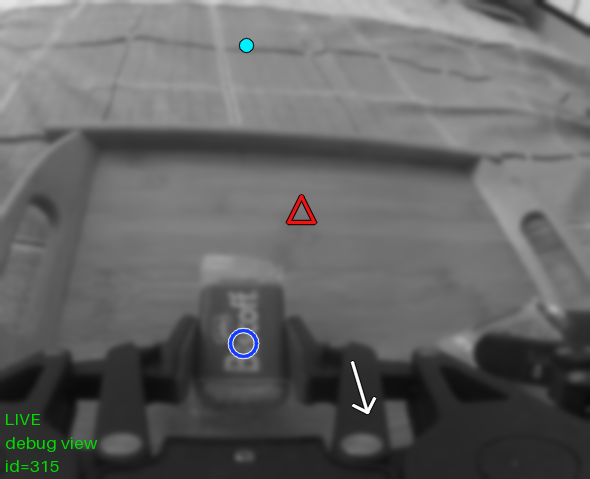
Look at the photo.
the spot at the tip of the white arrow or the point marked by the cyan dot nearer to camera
the spot at the tip of the white arrow

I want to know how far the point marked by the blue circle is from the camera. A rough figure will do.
approx. 141 mm

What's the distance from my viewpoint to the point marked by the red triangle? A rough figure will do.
approx. 258 mm

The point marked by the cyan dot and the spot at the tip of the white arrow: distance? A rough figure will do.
approx. 481 mm

